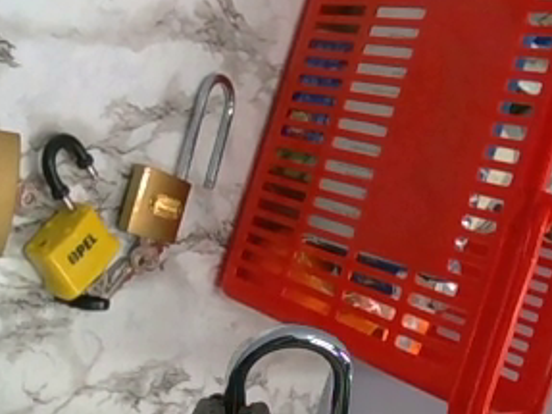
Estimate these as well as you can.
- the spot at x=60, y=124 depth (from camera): 43.9 cm.
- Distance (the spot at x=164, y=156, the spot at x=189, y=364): 18.3 cm.
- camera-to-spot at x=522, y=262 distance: 47.6 cm.
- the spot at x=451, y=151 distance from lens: 53.0 cm.
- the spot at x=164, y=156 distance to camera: 52.7 cm.
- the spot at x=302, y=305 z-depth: 56.4 cm.
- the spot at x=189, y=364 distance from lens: 61.0 cm.
